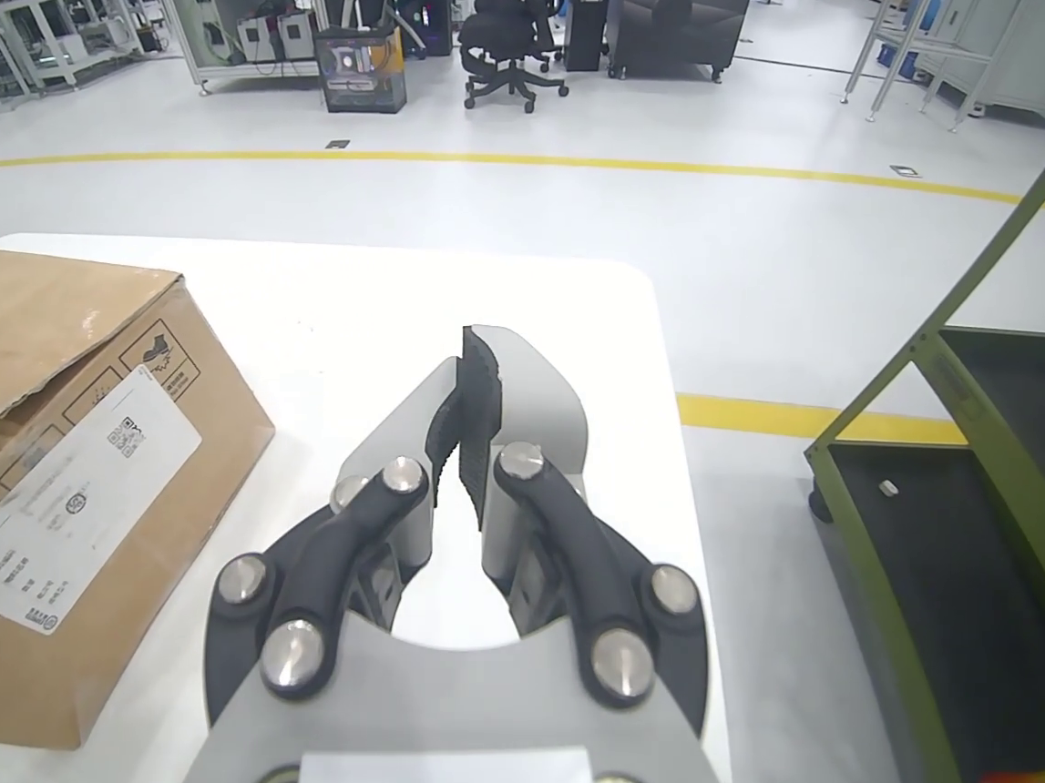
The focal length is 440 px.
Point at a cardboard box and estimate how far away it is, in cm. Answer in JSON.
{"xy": [44, 351], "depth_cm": 21.3}
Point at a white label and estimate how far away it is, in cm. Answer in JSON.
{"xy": [35, 552], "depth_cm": 19.9}
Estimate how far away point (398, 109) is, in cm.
264.2
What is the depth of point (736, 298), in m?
1.394
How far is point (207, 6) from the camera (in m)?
2.851
